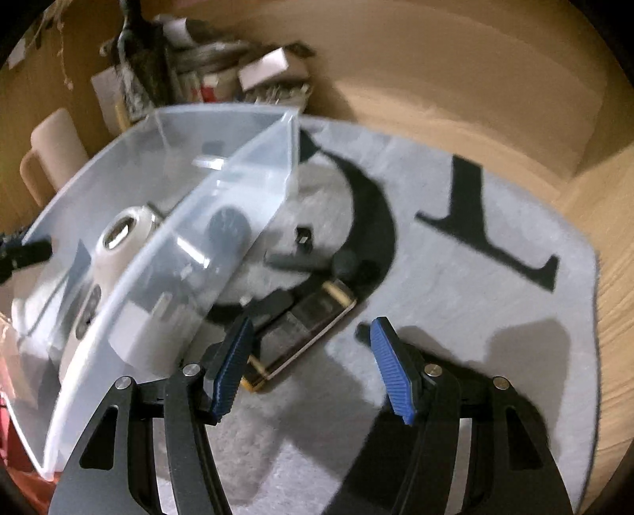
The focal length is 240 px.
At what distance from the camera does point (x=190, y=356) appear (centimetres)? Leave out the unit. 12.6
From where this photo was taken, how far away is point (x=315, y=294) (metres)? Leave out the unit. 0.145
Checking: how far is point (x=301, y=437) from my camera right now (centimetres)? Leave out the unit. 10.2
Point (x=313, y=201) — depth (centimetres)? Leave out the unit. 19.9
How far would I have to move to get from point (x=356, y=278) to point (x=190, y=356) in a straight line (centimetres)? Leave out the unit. 11.6
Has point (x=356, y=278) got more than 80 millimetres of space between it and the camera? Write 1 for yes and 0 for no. 1
